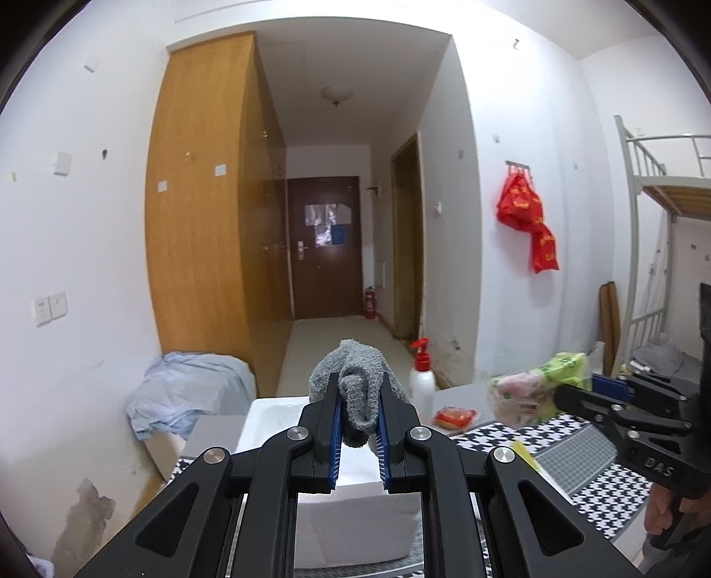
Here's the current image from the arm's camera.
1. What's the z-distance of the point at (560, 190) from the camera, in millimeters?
~1352mm.
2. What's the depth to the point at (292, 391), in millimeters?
~2037mm.
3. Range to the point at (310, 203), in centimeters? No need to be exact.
~362cm.
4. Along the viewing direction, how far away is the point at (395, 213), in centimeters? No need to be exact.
~273cm.
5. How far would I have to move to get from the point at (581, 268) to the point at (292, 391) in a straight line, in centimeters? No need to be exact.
~243cm.
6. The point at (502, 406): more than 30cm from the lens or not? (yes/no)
No.
